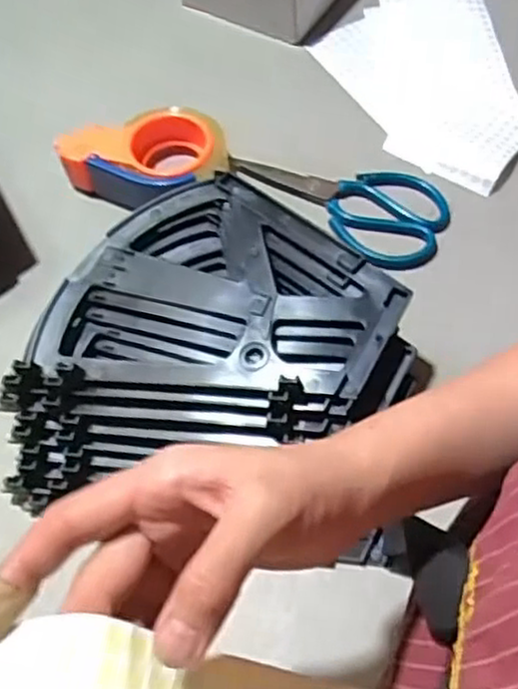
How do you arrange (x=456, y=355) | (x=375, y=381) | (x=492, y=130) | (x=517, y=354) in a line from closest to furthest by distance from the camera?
(x=517, y=354) → (x=375, y=381) → (x=492, y=130) → (x=456, y=355)

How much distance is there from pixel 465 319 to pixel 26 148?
1.632 feet

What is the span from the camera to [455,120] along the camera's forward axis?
67.5 cm

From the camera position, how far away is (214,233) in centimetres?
59.0

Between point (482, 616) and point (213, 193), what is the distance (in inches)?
15.66

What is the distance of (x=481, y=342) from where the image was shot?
0.755 m

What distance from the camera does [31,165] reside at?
2.394 ft

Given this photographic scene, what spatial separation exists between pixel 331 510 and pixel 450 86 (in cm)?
54.1

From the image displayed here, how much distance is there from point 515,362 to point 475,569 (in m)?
0.131

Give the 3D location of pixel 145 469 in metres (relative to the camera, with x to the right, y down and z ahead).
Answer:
(-0.046, 0.050, 0.305)

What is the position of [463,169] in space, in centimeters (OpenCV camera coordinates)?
(19.5, -16.8, 64.9)

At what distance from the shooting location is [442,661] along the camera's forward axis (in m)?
0.366

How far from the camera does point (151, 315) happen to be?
55.7 cm

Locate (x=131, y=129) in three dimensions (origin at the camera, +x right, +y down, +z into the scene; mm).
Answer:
(-118, -203, 664)

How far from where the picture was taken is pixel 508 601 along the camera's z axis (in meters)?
0.275

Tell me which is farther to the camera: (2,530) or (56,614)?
(2,530)

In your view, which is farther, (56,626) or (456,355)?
(456,355)

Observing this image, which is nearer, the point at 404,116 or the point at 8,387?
the point at 8,387

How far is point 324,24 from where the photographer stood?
793 mm

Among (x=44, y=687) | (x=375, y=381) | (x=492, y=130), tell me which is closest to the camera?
(x=44, y=687)

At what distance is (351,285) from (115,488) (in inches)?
10.91

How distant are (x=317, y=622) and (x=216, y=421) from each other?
0.151 meters

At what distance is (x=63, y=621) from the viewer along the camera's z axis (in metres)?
0.297
